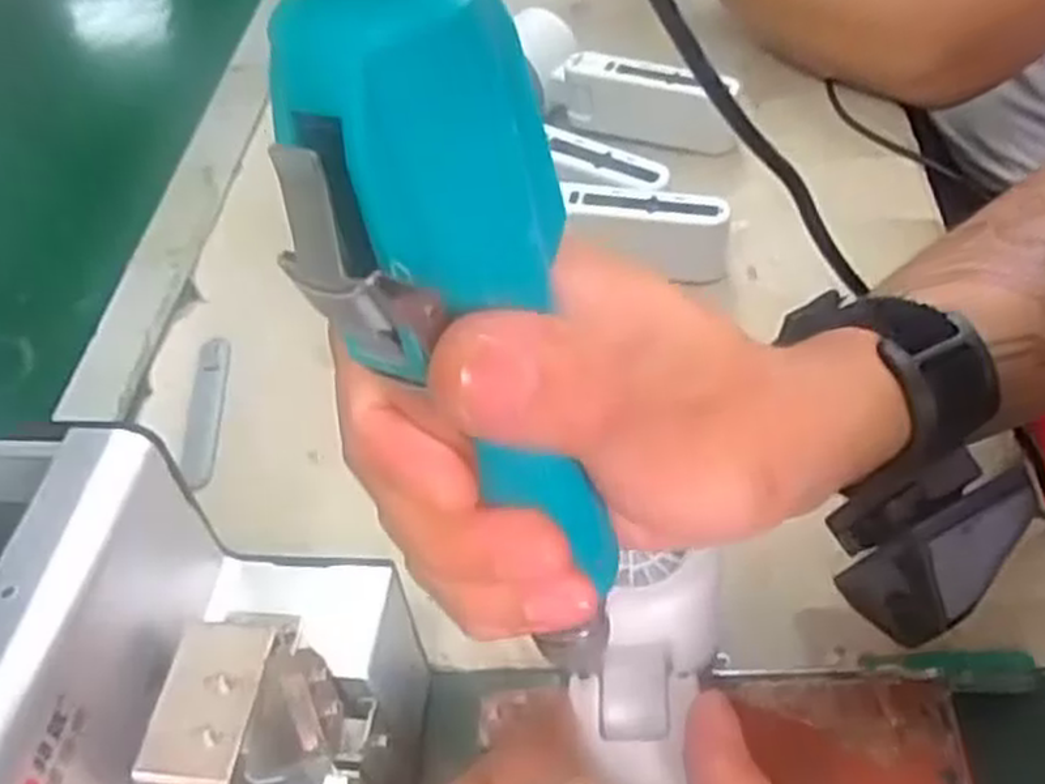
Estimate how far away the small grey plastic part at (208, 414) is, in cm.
46.8
